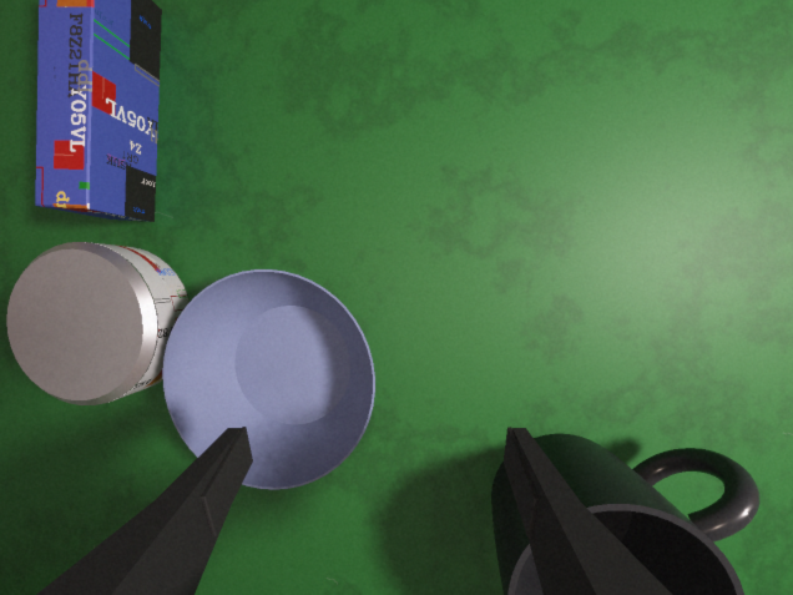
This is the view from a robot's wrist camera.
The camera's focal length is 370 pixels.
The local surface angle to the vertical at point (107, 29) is 0 deg.
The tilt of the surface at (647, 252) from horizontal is 0 deg.
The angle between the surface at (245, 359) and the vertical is 90 deg.
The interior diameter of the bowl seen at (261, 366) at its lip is 0.104 metres.
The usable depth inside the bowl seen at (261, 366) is 0.031 metres.
